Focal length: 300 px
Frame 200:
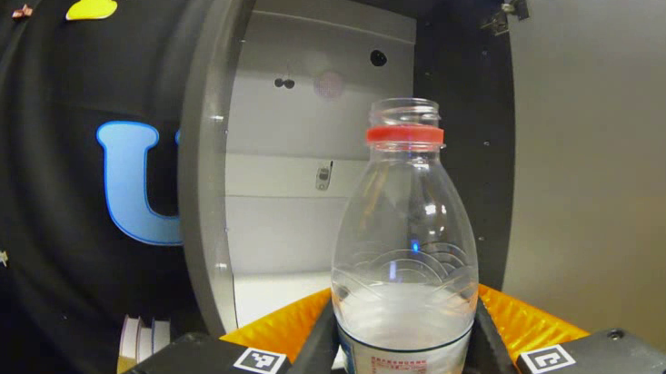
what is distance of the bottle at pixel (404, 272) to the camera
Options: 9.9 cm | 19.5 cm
9.9 cm
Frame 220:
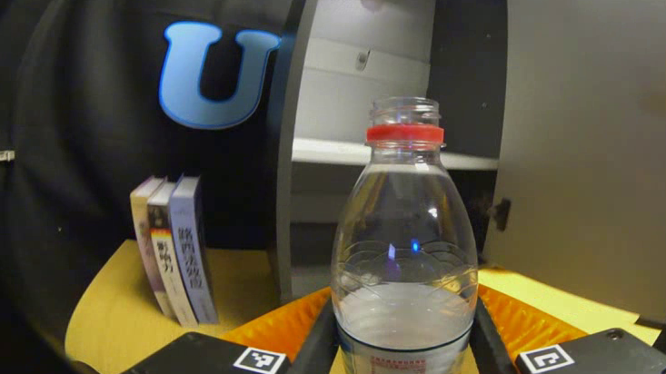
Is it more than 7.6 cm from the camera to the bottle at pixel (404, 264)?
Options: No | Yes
Yes
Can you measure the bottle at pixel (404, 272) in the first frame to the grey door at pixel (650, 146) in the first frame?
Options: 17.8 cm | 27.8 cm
27.8 cm
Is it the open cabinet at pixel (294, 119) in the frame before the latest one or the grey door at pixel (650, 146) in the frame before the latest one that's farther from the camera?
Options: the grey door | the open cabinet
the open cabinet
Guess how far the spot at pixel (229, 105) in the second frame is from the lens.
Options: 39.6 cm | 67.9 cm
67.9 cm
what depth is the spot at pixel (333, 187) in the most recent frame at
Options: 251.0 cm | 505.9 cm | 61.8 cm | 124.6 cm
61.8 cm
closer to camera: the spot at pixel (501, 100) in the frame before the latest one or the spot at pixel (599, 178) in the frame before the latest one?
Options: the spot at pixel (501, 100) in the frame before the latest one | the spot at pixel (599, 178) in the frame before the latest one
the spot at pixel (599, 178) in the frame before the latest one
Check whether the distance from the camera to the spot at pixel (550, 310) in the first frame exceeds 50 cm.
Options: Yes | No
No
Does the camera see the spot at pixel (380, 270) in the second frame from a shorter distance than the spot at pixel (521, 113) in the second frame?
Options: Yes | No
Yes
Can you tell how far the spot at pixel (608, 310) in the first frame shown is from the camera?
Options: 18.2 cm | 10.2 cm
18.2 cm
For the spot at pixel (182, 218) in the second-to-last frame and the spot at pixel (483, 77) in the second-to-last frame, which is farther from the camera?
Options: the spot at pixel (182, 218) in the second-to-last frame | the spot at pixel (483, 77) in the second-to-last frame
the spot at pixel (483, 77) in the second-to-last frame
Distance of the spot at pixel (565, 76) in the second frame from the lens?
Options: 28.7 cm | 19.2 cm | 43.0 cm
28.7 cm
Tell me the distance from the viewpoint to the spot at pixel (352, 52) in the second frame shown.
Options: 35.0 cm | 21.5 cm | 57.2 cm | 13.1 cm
57.2 cm
